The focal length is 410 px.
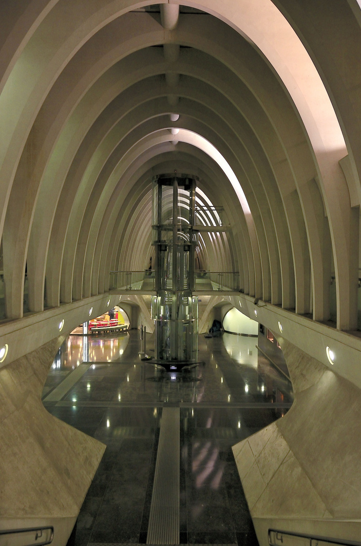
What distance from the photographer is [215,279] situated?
23658 mm

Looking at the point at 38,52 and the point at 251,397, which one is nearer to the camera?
the point at 38,52

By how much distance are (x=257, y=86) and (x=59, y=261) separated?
741 centimetres

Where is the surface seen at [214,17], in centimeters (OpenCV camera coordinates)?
(89, -664, 1055)

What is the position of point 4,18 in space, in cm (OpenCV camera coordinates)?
(-246, -354, 566)

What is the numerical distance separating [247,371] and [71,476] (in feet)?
41.8

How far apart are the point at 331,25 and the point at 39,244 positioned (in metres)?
8.05

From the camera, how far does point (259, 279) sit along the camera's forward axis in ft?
55.4

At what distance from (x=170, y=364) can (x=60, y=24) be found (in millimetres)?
16032

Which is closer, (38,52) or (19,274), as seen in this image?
(38,52)

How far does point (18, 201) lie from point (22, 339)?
3.12 metres

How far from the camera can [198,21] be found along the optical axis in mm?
10506

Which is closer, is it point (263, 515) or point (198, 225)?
point (263, 515)

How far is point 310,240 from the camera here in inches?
382

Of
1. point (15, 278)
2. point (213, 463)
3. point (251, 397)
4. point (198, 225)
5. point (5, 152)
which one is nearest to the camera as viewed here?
point (5, 152)

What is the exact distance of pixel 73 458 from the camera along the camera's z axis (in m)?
9.33

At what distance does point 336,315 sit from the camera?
8.81 m

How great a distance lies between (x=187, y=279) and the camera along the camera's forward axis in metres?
21.4

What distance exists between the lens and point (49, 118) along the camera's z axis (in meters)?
8.94

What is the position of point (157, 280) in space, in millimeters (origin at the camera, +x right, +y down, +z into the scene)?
(-1205, 423, 21705)

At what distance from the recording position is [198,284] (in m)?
23.1

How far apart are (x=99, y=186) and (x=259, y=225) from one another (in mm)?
6355

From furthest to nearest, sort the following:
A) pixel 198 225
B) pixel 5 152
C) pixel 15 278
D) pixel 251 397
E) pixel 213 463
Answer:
pixel 198 225, pixel 251 397, pixel 213 463, pixel 15 278, pixel 5 152
